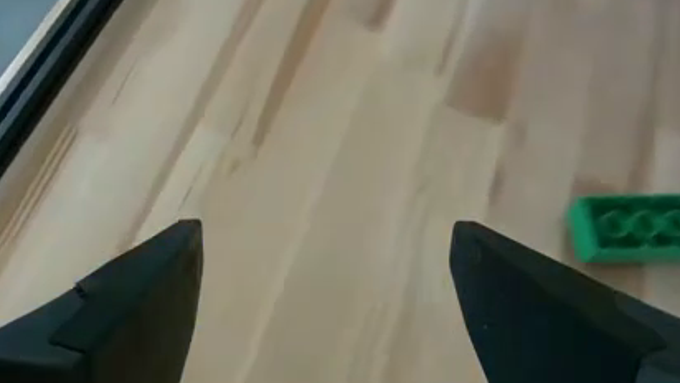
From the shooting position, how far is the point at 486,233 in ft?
0.34

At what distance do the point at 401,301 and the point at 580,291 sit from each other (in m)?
0.22

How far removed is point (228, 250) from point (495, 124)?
180 mm

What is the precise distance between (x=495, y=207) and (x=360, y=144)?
8.6 cm

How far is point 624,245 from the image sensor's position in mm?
301

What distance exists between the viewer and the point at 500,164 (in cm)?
32.9

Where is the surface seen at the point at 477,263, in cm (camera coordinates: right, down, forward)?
(2.4, 1.3, 9.9)

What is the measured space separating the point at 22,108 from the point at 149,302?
30.3 cm

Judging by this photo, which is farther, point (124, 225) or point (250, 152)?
point (250, 152)

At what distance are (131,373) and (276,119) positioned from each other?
0.27 metres

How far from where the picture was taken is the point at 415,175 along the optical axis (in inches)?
12.73

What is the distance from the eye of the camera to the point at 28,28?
1.39 m

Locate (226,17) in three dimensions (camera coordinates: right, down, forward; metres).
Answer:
(-0.080, -0.122, 0.363)

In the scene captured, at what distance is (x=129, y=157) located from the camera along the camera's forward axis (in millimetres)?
316

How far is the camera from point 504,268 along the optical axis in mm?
90

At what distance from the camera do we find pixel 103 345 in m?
0.06

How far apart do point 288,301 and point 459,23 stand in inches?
8.73

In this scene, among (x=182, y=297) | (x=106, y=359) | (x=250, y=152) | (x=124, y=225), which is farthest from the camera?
(x=250, y=152)

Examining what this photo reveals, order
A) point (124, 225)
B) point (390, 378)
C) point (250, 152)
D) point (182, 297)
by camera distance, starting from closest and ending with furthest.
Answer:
1. point (182, 297)
2. point (390, 378)
3. point (124, 225)
4. point (250, 152)

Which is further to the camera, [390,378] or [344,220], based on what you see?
[344,220]

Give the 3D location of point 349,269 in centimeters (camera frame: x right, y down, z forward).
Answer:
(0.4, 4.3, 29.9)

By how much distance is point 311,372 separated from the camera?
277 mm
